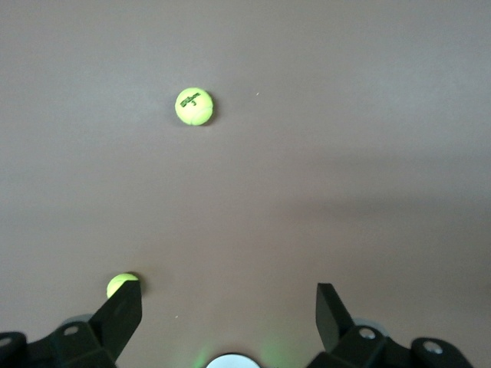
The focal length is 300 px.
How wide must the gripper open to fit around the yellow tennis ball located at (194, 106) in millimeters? 68
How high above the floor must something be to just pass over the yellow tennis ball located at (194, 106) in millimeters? 62
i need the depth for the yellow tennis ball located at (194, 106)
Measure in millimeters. 531
